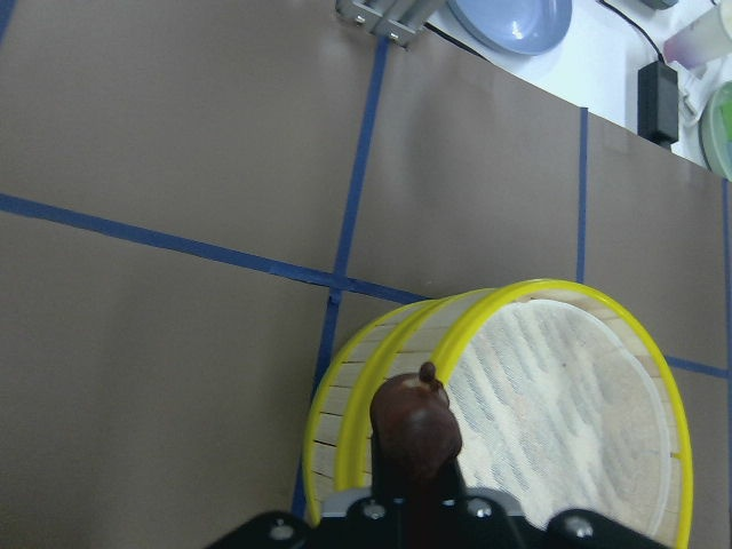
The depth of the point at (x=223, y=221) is 36 centimeters.
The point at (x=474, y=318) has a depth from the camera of 29 centimeters.
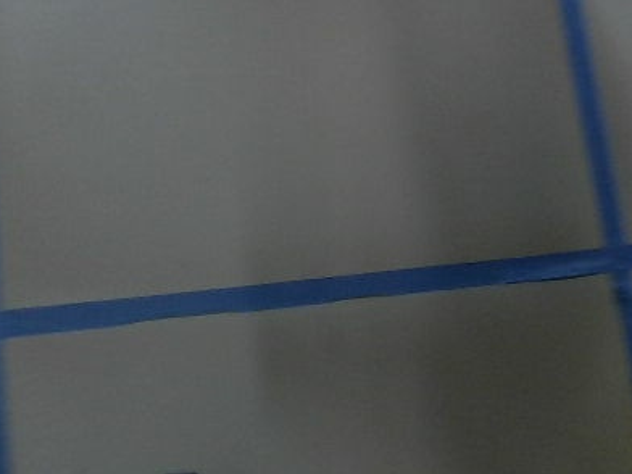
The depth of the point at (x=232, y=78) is 30 centimeters.
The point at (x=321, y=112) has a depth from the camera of 30 centimeters.
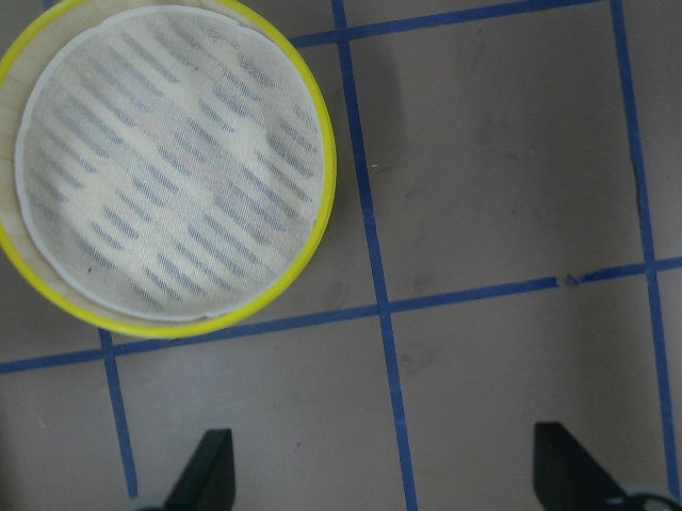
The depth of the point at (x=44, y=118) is 33 centimeters.
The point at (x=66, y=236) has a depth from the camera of 33 centimeters.
